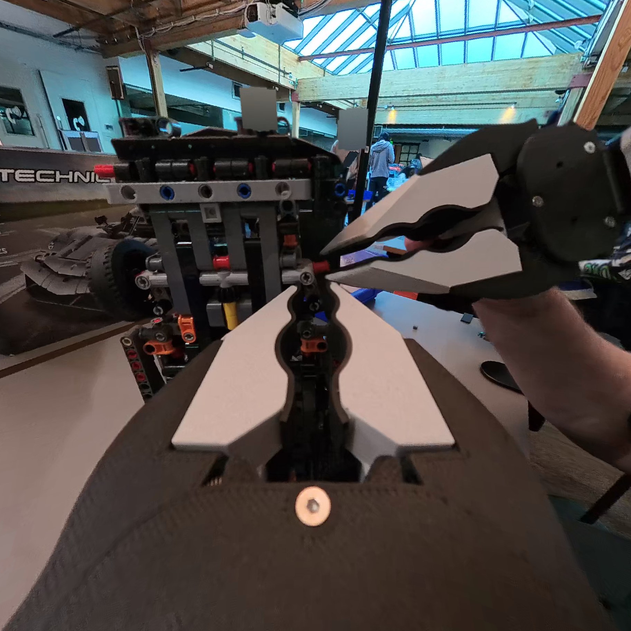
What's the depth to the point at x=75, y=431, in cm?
30 centimeters

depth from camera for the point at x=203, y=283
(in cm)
14 centimeters

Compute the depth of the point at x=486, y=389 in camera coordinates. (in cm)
41 centimeters

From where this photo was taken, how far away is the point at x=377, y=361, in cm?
9 centimeters

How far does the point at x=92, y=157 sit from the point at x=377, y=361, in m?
0.50 meters

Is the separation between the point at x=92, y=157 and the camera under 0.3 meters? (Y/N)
N

